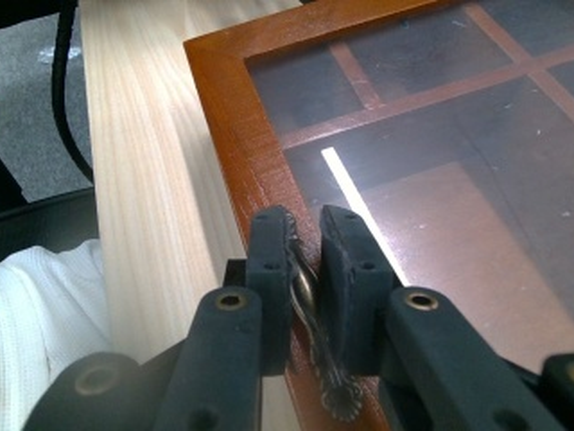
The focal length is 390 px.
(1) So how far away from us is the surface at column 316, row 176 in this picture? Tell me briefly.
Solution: Its depth is about 17.2 centimetres.
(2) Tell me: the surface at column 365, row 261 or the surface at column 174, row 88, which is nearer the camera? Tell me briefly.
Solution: Looks like the surface at column 365, row 261.
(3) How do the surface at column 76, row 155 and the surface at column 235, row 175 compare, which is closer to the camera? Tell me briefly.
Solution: The surface at column 235, row 175.
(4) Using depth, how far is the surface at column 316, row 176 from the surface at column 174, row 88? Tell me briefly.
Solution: That's roughly 12.9 centimetres.
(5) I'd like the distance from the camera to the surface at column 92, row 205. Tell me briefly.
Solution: It's 36.9 centimetres away.
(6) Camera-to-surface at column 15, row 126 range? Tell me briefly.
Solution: 115.3 centimetres, roughly.
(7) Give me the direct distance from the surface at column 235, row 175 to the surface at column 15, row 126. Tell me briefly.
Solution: Best guess: 131.4 centimetres.
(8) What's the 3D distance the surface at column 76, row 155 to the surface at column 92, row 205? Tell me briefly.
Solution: Around 7.8 centimetres.
